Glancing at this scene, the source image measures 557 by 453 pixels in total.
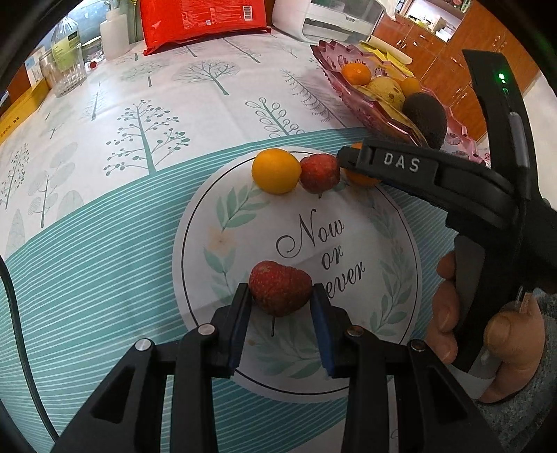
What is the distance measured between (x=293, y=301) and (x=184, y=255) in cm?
7.5

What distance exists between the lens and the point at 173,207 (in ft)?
0.46

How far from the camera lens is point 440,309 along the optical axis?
0.09 metres

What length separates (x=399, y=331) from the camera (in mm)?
138

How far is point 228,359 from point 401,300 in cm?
14.6

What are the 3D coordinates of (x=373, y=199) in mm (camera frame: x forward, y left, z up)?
(182, -89, 34)

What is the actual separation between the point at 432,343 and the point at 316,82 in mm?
337

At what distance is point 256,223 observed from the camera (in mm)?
148

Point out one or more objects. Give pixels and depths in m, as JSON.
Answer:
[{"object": "red strawberry", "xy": [280, 293], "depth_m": 0.104}, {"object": "yellow-orange citrus", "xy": [276, 171], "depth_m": 0.138}, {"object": "round printed mat", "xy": [390, 265], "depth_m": 0.159}]

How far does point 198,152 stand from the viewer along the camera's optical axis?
0.530ft

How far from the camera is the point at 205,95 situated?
0.20 meters

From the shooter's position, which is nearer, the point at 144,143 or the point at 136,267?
the point at 136,267

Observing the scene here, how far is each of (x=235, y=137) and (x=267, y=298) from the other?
144 millimetres

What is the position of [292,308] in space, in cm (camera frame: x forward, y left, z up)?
(10.8, -0.8, -3.8)

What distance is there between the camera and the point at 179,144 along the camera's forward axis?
161 millimetres

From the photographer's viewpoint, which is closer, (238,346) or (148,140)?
(238,346)

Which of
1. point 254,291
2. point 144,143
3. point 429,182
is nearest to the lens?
point 429,182

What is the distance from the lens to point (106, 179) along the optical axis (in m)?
0.13
